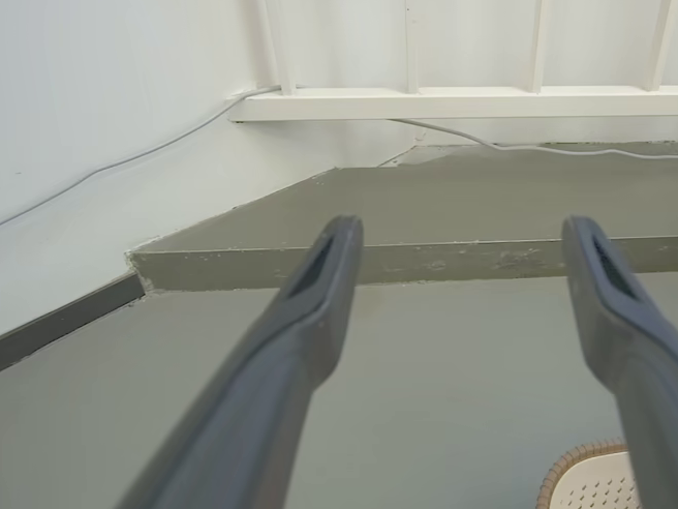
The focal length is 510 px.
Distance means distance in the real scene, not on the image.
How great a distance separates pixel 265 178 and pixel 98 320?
32.4 cm

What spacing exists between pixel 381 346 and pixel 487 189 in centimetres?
34.7

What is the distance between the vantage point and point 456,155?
975 mm

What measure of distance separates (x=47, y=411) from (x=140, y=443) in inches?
5.67

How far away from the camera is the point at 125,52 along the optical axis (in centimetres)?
66.7

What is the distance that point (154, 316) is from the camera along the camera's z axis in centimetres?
81.5

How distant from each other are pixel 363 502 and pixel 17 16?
642mm

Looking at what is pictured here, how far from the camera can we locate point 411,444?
595 mm

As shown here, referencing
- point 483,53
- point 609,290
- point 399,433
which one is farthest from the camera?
point 483,53

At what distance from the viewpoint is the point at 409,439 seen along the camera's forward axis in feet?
1.967

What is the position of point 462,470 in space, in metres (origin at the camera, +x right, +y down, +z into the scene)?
(0.137, 0.239, 0.563)

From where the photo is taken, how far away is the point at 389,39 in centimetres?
90.5

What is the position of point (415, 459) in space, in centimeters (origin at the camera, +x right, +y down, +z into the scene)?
(8.7, 23.1, 58.2)

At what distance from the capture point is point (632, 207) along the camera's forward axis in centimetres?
77.1

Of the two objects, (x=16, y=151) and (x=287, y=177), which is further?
(x=287, y=177)

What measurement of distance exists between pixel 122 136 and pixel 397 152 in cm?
53.5

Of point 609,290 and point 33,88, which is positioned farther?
point 33,88

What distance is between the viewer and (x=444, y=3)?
87.4 cm

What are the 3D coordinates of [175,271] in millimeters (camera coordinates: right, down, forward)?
(-243, 23, 830)

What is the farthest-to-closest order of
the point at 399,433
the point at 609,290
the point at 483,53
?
1. the point at 483,53
2. the point at 399,433
3. the point at 609,290

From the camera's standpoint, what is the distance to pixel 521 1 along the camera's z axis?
2.768ft

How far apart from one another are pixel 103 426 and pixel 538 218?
2.157 ft

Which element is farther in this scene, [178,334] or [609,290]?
[178,334]
